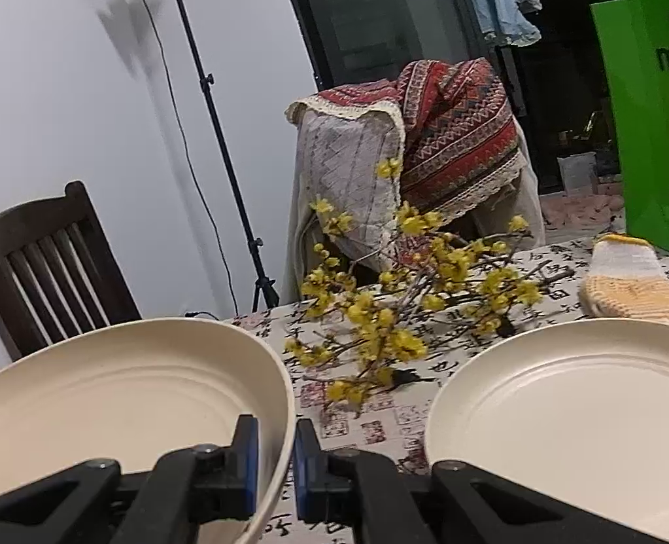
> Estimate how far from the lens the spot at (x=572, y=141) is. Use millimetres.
About 3261mm.
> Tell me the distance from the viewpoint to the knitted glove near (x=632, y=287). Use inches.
Maybe 14.3in.
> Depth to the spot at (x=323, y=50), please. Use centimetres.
Somewhere near 177.5cm.
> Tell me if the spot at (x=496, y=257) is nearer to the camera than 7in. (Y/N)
N.
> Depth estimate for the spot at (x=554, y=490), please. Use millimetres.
Close to 208mm.
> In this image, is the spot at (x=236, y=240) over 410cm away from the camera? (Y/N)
N.
